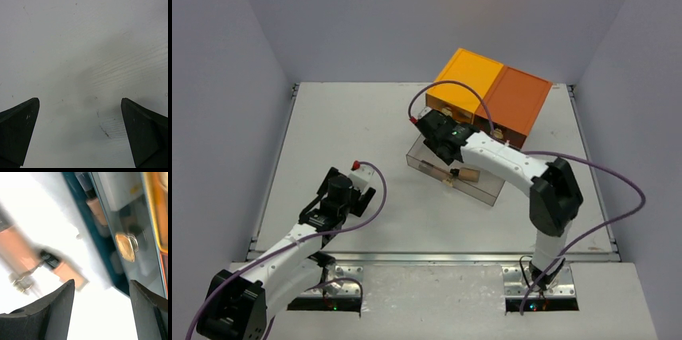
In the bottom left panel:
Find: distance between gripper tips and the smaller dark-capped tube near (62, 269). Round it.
16 centimeters

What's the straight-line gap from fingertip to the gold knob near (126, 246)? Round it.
7 centimeters

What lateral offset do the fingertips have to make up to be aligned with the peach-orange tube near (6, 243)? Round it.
left by 15 centimeters

